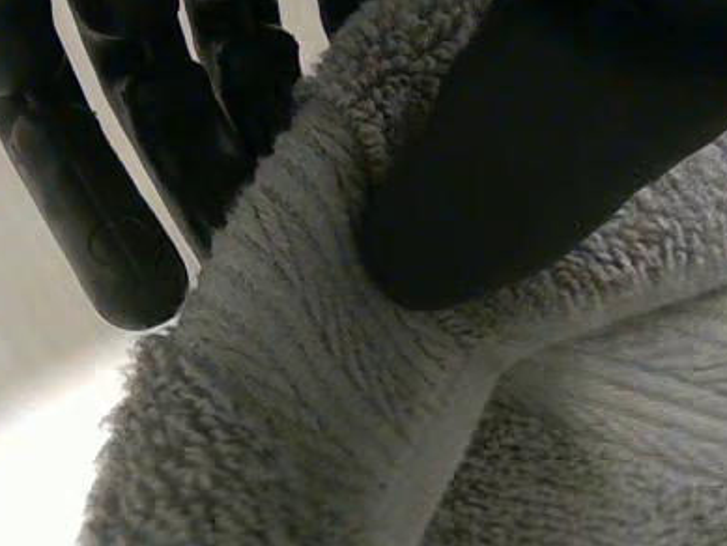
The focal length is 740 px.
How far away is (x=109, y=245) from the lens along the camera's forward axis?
0.126m

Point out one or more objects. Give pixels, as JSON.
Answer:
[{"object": "towel", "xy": [578, 517]}]

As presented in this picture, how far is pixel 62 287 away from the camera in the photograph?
67.2 cm

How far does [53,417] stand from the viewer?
587 millimetres

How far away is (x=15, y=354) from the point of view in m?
0.672
